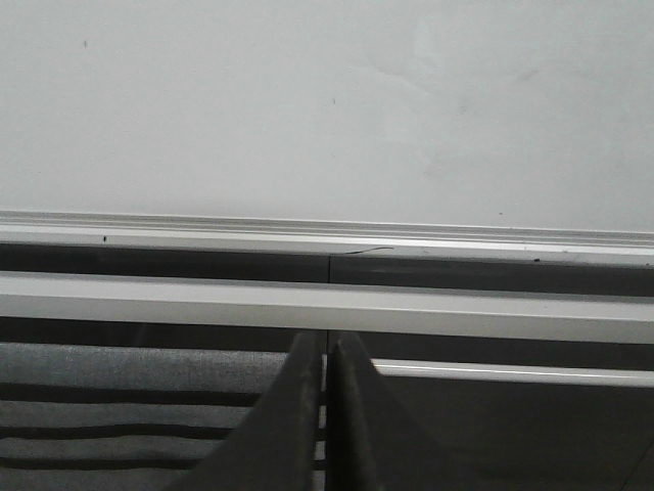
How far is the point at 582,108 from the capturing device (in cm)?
21.8

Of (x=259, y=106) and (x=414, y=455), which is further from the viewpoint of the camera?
(x=259, y=106)

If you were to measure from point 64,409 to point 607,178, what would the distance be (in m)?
0.358

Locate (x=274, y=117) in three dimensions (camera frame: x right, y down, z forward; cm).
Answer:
(-2.4, -4.9, 22.6)

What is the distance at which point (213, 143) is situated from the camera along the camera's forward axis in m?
0.235

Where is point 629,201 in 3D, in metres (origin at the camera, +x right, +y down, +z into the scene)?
(0.145, -0.012, 0.244)

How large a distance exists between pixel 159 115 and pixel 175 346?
0.161 meters

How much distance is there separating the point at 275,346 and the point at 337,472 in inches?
9.40

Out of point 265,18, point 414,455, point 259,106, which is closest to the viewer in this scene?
point 414,455

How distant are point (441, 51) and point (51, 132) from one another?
0.178m

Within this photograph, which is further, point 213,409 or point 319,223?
point 213,409

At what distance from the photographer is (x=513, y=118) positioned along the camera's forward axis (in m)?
0.222

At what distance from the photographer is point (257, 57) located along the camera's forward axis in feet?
0.695

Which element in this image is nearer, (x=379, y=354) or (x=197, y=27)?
(x=197, y=27)

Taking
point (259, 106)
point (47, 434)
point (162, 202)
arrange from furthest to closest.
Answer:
1. point (47, 434)
2. point (162, 202)
3. point (259, 106)

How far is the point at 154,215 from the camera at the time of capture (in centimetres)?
25.9

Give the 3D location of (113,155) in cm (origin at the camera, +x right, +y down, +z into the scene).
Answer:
(-10.1, -3.3, 24.0)

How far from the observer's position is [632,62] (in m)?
0.206

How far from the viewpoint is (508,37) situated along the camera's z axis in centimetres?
20.3

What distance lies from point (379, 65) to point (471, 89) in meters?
0.041

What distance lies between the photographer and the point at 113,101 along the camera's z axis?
0.225 m

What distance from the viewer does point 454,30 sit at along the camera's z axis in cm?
20.2

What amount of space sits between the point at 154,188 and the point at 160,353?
0.127 m
